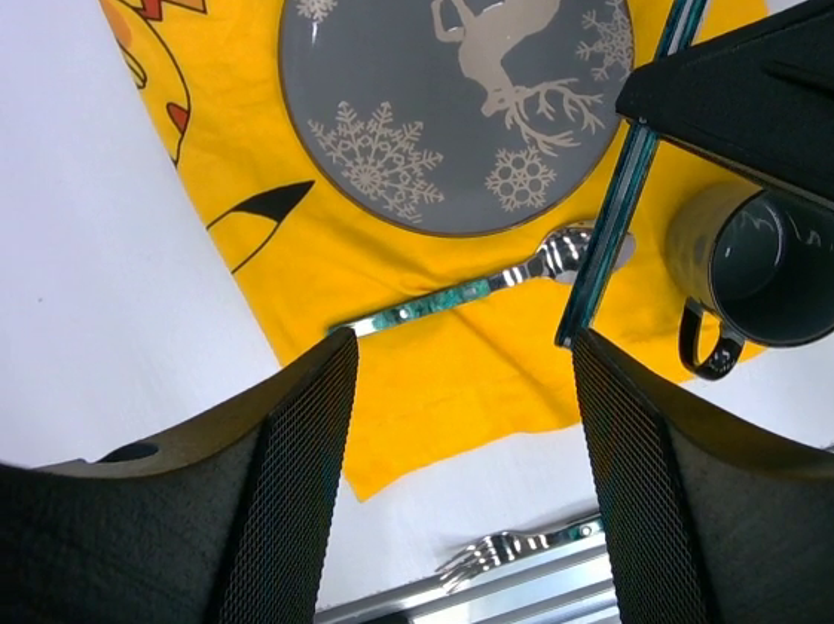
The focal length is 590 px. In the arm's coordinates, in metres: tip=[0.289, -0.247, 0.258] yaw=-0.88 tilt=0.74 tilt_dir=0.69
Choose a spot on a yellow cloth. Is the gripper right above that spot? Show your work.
Yellow cloth: at (467, 378)
Going straight down, the gripper lands at: (466, 246)
Gap right in the image: about 0.000 m
Gap up in the image: about -0.091 m
Image right, in the arm's axes = (cos(yaw), sin(yaw)) = (cos(-0.88), sin(-0.88)) = (0.637, -0.771)
Image up, in the arm's axes = (-sin(yaw), cos(yaw)) = (0.771, 0.637)
Move = gap right * image right + gap up * image up = 0.000 * (0.637, -0.771) + (-0.091) * (0.771, 0.637) = (-0.070, -0.058) m
Target = tip + move = (0.289, -0.247) + (-0.070, -0.058) = (0.219, -0.305) m
Distance to move = sqrt((-0.070)^2 + (-0.058)^2) = 0.091 m
Lined up (within 0.02 m)? 0.091 >= 0.02, so no
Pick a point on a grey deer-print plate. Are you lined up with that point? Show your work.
Grey deer-print plate: at (457, 45)
Going straight down, the gripper lands at: (466, 246)
Gap right in the image: about -0.005 m
Gap up in the image: about 0.125 m
Image right, in the arm's axes = (cos(yaw), sin(yaw)) = (cos(-0.88), sin(-0.88)) = (0.637, -0.771)
Image up, in the arm's axes = (-sin(yaw), cos(yaw)) = (0.771, 0.637)
Move = gap right * image right + gap up * image up = -0.005 * (0.637, -0.771) + 0.125 * (0.771, 0.637) = (0.093, 0.083) m
Target = tip + move = (0.289, -0.247) + (0.093, 0.083) = (0.382, -0.164) m
Distance to move = sqrt(0.093^2 + 0.083^2) = 0.125 m
Lined up (within 0.02 m)? 0.125 >= 0.02, so no
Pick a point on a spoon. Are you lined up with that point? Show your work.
Spoon: at (556, 260)
Going straight down, the gripper lands at: (466, 246)
Gap right in the image: about 0.058 m
Gap up in the image: about -0.009 m
Image right, in the arm's axes = (cos(yaw), sin(yaw)) = (cos(-0.88), sin(-0.88)) = (0.637, -0.771)
Image up, in the arm's axes = (-sin(yaw), cos(yaw)) = (0.771, 0.637)
Move = gap right * image right + gap up * image up = 0.058 * (0.637, -0.771) + (-0.009) * (0.771, 0.637) = (0.030, -0.050) m
Target = tip + move = (0.289, -0.247) + (0.030, -0.050) = (0.319, -0.297) m
Distance to move = sqrt(0.030^2 + (-0.050)^2) = 0.058 m
Lined up (within 0.02 m)? 0.058 >= 0.02, so no
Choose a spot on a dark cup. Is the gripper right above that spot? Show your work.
Dark cup: at (775, 266)
Going straight down, the gripper lands at: (466, 246)
Gap right in the image: about 0.205 m
Gap up in the image: about -0.014 m
Image right, in the arm's axes = (cos(yaw), sin(yaw)) = (cos(-0.88), sin(-0.88)) = (0.637, -0.771)
Image up, in the arm's axes = (-sin(yaw), cos(yaw)) = (0.771, 0.637)
Move = gap right * image right + gap up * image up = 0.205 * (0.637, -0.771) + (-0.014) * (0.771, 0.637) = (0.120, -0.167) m
Target = tip + move = (0.289, -0.247) + (0.120, -0.167) = (0.409, -0.414) m
Distance to move = sqrt(0.120^2 + (-0.167)^2) = 0.206 m
Lined up (within 0.02 m)? 0.206 >= 0.02, so no
